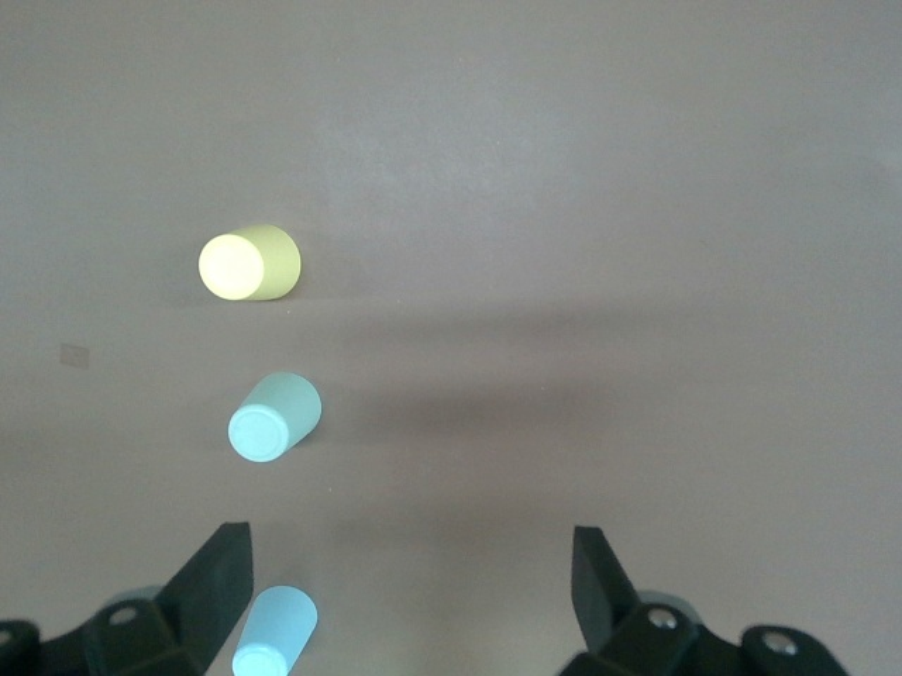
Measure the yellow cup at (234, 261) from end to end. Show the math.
Physical size ≈ 9.7 cm
Edge pixels: (199, 261), (300, 261)
Size in the image = 300 − 199 = 101 px
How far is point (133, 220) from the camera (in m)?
0.541
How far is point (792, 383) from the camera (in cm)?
56.0
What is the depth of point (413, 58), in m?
0.506
